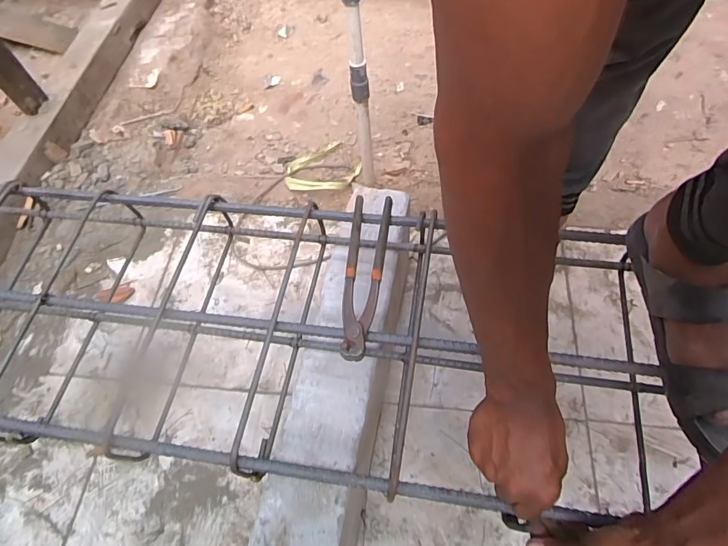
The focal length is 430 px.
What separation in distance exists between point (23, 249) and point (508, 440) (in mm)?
1026

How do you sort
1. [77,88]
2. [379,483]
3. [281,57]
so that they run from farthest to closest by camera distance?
[281,57] > [77,88] > [379,483]

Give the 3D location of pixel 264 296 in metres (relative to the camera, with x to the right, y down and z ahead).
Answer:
(-0.194, 0.045, 0.827)

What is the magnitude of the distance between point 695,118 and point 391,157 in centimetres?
72.3

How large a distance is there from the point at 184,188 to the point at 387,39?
2.464 ft

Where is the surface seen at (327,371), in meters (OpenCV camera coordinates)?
(-0.048, 0.127, 0.552)

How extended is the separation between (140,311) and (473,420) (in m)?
0.401

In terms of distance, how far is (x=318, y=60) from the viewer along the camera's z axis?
1270 millimetres

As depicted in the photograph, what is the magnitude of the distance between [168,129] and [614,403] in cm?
119.3

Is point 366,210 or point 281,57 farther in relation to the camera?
point 281,57

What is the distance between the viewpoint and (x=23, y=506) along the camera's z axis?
0.681 m

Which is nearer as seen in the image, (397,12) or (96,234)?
(96,234)

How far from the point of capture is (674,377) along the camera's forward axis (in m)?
0.416

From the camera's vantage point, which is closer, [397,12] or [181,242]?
[181,242]

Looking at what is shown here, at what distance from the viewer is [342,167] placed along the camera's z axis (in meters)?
1.060

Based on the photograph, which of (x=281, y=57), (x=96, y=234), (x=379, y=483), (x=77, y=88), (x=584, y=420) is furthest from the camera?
(x=281, y=57)

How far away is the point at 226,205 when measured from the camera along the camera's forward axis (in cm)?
59.4

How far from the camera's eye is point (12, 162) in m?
0.967

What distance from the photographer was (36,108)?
1029mm

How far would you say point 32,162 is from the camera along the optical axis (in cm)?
95.9

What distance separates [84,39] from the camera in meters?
1.156

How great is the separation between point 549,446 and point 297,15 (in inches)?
56.27

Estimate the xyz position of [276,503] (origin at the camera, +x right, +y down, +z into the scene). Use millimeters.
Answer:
(-97, 256, 475)
